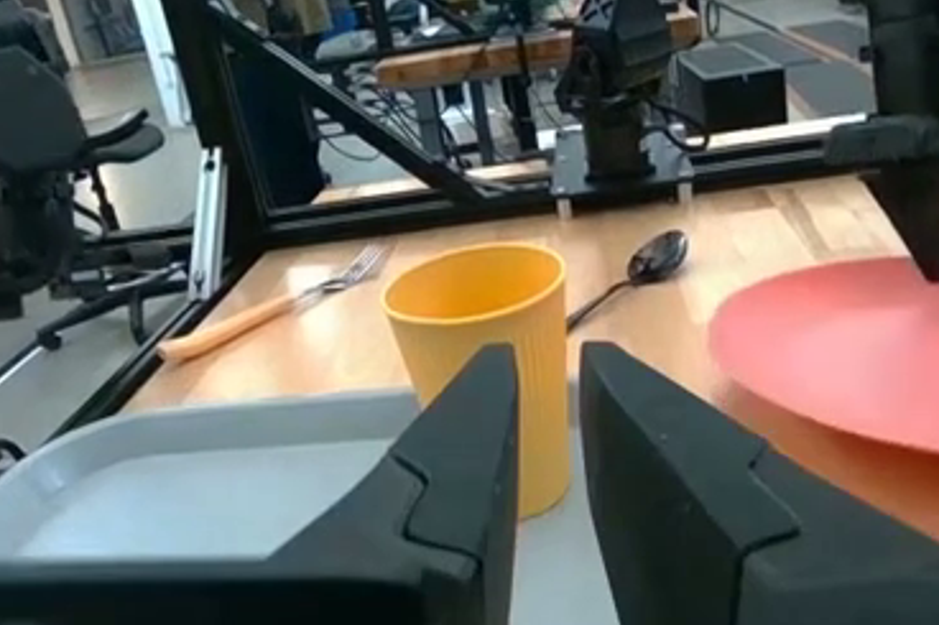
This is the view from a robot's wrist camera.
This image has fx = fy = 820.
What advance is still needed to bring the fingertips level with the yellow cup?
Approx. 27.7 cm
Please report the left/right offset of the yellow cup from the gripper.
0.9 cm to the left
